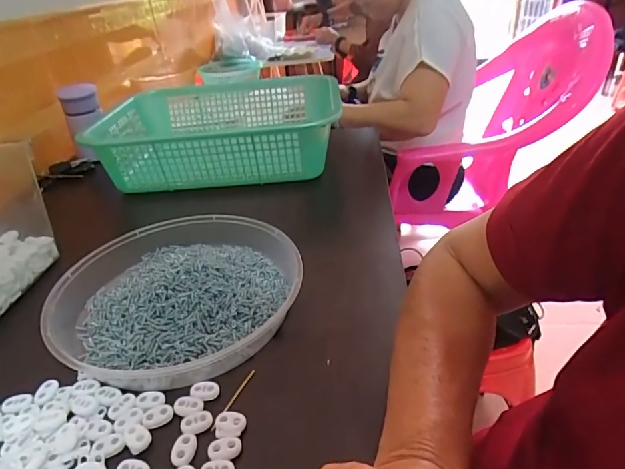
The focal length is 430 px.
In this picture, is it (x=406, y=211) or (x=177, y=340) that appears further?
(x=406, y=211)

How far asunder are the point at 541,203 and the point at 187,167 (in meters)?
0.489

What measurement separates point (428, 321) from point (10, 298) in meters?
0.421

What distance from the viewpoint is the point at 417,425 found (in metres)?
0.251

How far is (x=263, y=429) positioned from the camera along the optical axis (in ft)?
1.023

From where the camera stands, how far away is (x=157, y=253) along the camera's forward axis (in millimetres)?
500

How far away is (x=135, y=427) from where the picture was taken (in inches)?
12.20

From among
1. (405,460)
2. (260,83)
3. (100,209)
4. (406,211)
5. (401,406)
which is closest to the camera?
(405,460)

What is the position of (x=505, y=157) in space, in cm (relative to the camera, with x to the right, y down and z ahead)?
(52.6, -21.0, 120.2)

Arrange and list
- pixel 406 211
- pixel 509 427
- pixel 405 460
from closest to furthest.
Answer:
1. pixel 405 460
2. pixel 509 427
3. pixel 406 211

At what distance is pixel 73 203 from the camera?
719mm

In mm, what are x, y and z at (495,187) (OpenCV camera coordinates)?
(524, -136, 1264)

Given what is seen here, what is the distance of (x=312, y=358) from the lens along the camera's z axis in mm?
366

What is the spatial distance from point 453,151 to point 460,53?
23.1 cm

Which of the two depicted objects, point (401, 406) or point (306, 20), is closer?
point (401, 406)

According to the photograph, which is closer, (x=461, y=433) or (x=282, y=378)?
(x=461, y=433)

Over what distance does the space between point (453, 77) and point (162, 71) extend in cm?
113.6

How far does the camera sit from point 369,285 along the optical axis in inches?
17.52

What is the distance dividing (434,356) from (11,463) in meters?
0.289

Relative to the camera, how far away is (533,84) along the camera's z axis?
4.216ft

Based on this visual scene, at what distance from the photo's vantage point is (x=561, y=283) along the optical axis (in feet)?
0.948

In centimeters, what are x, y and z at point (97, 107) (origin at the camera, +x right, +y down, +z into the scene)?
(-39.3, -23.1, 77.4)

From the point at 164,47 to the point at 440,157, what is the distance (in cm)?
132.1
